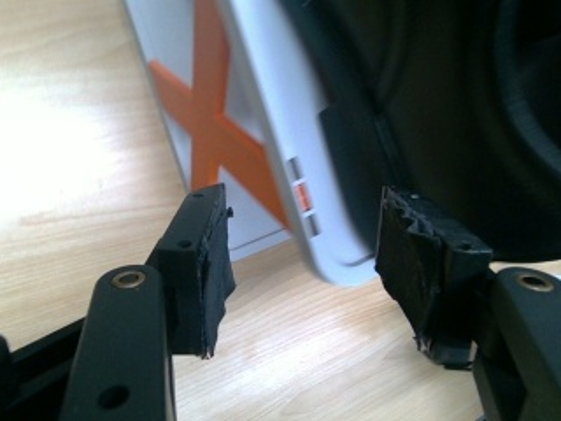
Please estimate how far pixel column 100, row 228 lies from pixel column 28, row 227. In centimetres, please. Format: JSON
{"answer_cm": 4.8}
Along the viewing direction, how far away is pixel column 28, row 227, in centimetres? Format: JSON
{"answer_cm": 26.4}
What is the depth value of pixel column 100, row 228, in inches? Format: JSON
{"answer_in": 11.2}
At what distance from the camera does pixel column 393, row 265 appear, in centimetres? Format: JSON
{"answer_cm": 9.9}
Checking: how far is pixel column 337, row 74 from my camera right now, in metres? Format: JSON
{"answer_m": 0.161}
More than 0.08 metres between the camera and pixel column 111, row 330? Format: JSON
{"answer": false}
